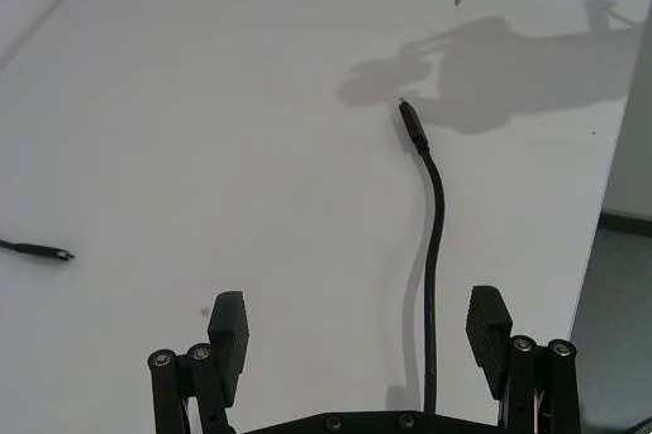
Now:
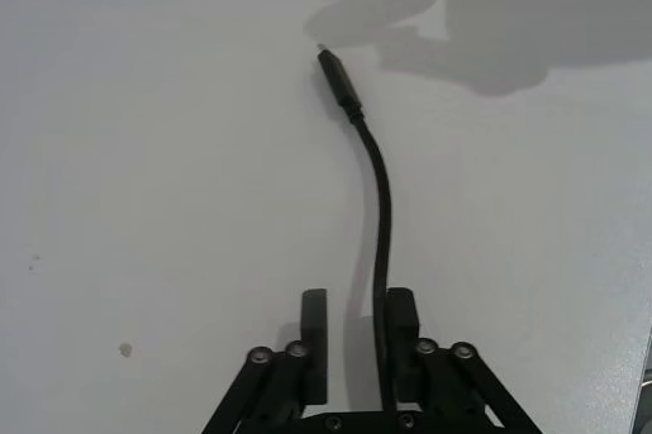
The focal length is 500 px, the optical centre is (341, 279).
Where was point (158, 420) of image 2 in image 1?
hidden
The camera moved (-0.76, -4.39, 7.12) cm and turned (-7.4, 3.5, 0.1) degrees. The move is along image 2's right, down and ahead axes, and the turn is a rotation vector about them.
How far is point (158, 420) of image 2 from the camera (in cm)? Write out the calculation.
Match in image 1: hidden, so can't triangulate
Depth ≈ 21.2 cm
